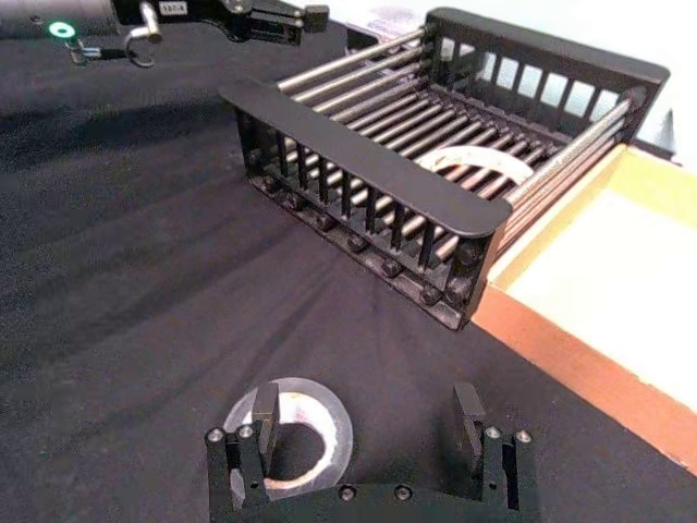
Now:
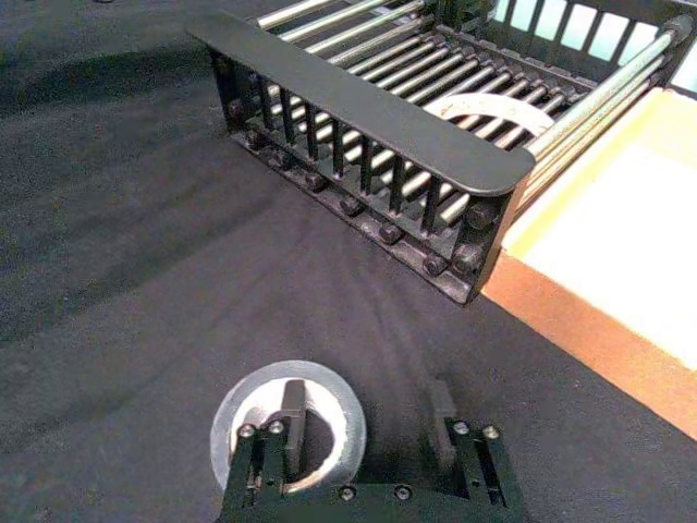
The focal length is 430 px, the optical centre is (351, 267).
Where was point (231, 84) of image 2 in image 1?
[252, 136]
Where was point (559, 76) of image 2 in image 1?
[538, 132]
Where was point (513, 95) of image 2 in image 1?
[498, 147]
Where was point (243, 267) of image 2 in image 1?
[260, 296]
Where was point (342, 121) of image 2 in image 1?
[351, 173]
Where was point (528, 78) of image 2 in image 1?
[512, 133]
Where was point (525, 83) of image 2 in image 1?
[509, 137]
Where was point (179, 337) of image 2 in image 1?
[204, 356]
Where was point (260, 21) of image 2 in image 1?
[280, 85]
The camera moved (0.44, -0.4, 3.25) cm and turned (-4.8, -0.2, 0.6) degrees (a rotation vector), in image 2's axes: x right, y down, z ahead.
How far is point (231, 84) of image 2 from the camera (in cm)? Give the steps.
Same point in image 1: (252, 136)
Lens distortion: small
Without the rotation = (252, 136) rotated by (4.8, 0.2, -0.6) degrees = (249, 97)
Parallax in x = 249 - 231 = 18 px
Pixels from centre = 249 - 351 = -102 px
Depth = (focal length * move right - pixels from centre * move ahead) / parallax = (430 * 0.44 - (-102) * 3.25) / 18 = (189.2 - (-331.5)) / 18 = 520.7 / 18 = 28.9 cm
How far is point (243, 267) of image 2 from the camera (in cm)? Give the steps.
Same point in image 1: (260, 296)
Lens distortion: small
Without the rotation = (260, 296) rotated by (4.8, 0.2, -0.6) degrees = (262, 261)
Parallax in x = 262 - 243 = 19 px
Pixels from centre = 262 - 351 = -89 px
Depth = (focal length * move right - pixels from centre * move ahead) / parallax = (430 * 0.44 - (-89) * 3.25) / 19 = (189.2 - (-289.25)) / 19 = 478.45 / 19 = 25.2 cm
